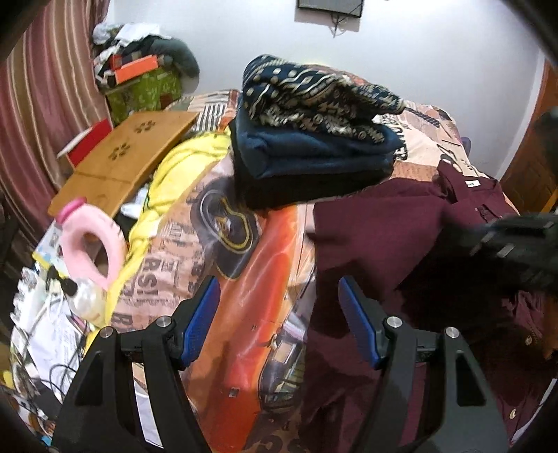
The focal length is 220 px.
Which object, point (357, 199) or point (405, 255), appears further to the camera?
point (357, 199)

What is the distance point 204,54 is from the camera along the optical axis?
106.8 centimetres

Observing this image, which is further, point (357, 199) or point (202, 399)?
point (357, 199)

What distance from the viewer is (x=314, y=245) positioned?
0.939 ft

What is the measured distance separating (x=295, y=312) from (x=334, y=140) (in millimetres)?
217

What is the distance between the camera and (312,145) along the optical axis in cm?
25.5

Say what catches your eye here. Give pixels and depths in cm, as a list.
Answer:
- bed (251, 279): 26.2 cm

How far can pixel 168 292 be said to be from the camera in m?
0.23

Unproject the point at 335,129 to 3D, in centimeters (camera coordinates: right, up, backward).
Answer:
(7.1, 12.0, -24.3)

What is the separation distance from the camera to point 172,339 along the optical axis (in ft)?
0.21

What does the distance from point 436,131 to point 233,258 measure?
0.81 metres

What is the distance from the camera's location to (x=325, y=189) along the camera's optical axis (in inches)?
12.57

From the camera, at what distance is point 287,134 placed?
242 millimetres

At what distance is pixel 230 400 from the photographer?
152 mm

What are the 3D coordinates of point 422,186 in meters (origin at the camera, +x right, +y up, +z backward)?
(0.220, 0.059, -0.273)

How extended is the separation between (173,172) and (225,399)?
0.32m

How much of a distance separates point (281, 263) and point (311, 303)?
6.6 centimetres

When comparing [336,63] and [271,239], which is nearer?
[271,239]
